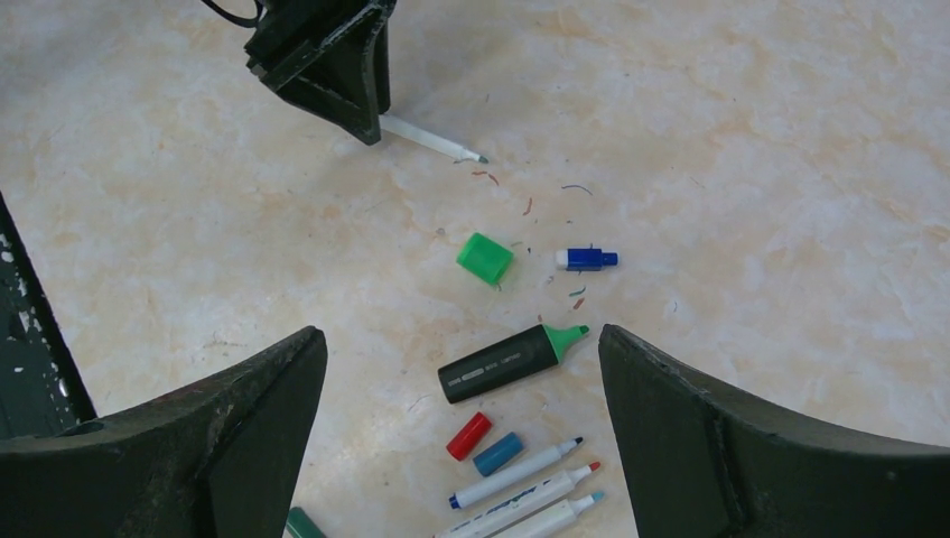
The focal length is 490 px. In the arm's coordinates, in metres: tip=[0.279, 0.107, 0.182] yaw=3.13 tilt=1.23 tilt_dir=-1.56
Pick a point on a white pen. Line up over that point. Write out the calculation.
White pen: at (549, 456)
Where the gripper would land: (482, 399)
Gap right in the image ≈ 0.040 m
Gap up in the image ≈ -0.035 m
Image right, in the arm's axes = (cos(yaw), sin(yaw)) = (cos(3.13), sin(3.13)) = (-1.000, 0.012)
Image up, in the arm's axes = (-sin(yaw), cos(yaw)) = (-0.012, -1.000)
Move = gap right · image right + gap up · image up = 0.040 · (-1.000, 0.012) + (-0.035) · (-0.012, -1.000) = (-0.040, 0.035) m
New position = tip + move = (0.279, 0.107) + (-0.040, 0.035) = (0.239, 0.142) m
Distance to move = √((-0.040)² + 0.035²) = 0.053 m
Lined up already (within 0.02 m)? 0.053 ≥ 0.02, so no
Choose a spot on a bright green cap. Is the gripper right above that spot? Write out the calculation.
Bright green cap: at (486, 258)
Where the gripper would land: (482, 399)
Gap right in the image ≈ 0.004 m
Gap up in the image ≈ 0.090 m
Image right, in the arm's axes = (cos(yaw), sin(yaw)) = (cos(3.13), sin(3.13)) = (-1.000, 0.012)
Image up, in the arm's axes = (-sin(yaw), cos(yaw)) = (-0.012, -1.000)
Move = gap right · image right + gap up · image up = 0.004 · (-1.000, 0.012) + 0.090 · (-0.012, -1.000) = (-0.005, -0.090) m
New position = tip + move = (0.279, 0.107) + (-0.005, -0.090) = (0.274, 0.017) m
Distance to move = √((-0.005)² + (-0.090)²) = 0.090 m
Lined up (within 0.02 m)? 0.090 ≥ 0.02, so no
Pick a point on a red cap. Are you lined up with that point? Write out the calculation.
Red cap: at (459, 447)
Where the gripper would land: (482, 399)
Gap right in the image ≈ -0.014 m
Gap up in the image ≈ -0.029 m
Image right, in the arm's axes = (cos(yaw), sin(yaw)) = (cos(3.13), sin(3.13)) = (-1.000, 0.012)
Image up, in the arm's axes = (-sin(yaw), cos(yaw)) = (-0.012, -1.000)
Move = gap right · image right + gap up · image up = -0.014 · (-1.000, 0.012) + (-0.029) · (-0.012, -1.000) = (0.014, 0.029) m
New position = tip + move = (0.279, 0.107) + (0.014, 0.029) = (0.293, 0.136) m
Distance to move = √(0.014² + 0.029²) = 0.032 m
Lined up (within 0.02 m)? 0.032 ≥ 0.02, so no
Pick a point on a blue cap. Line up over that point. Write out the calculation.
Blue cap: at (503, 451)
Where the gripper would land: (482, 399)
Gap right in the image ≈ 0.013 m
Gap up in the image ≈ -0.031 m
Image right, in the arm's axes = (cos(yaw), sin(yaw)) = (cos(3.13), sin(3.13)) = (-1.000, 0.012)
Image up, in the arm's axes = (-sin(yaw), cos(yaw)) = (-0.012, -1.000)
Move = gap right · image right + gap up · image up = 0.013 · (-1.000, 0.012) + (-0.031) · (-0.012, -1.000) = (-0.013, 0.031) m
New position = tip + move = (0.279, 0.107) + (-0.013, 0.031) = (0.266, 0.138) m
Distance to move = √((-0.013)² + 0.031²) = 0.034 m
Lined up already (within 0.02 m)? 0.034 ≥ 0.02, so no
